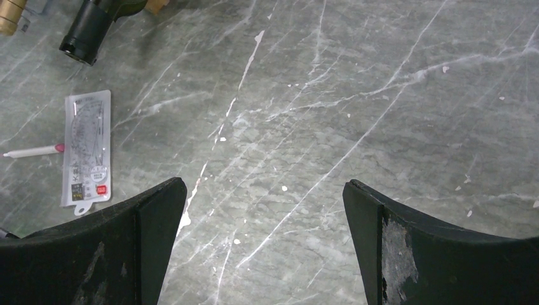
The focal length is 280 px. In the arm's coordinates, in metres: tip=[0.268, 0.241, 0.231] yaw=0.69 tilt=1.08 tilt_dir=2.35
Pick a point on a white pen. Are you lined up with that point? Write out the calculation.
White pen: pixel (56, 149)
Spot straight below the gripper: (297, 199)
Gap right in the picture: about -0.372 m
Gap up in the picture: about 0.077 m
Picture right, in the arm's axes = (cos(yaw), sin(yaw)) = (cos(0.69), sin(0.69)) = (0.771, 0.637)
Picture up, in the arm's axes = (-sin(yaw), cos(yaw)) = (-0.637, 0.771)
Move = gap right * picture right + gap up * picture up = -0.372 * (0.771, 0.637) + 0.077 * (-0.637, 0.771) = (-0.336, -0.178) m
Goal = tip + move = (0.268, 0.241) + (-0.336, -0.178) = (-0.068, 0.063) m
Distance to move = sqrt((-0.336)^2 + (-0.178)^2) = 0.380 m
Lined up (within 0.02 m)? 0.380 >= 0.02, so no
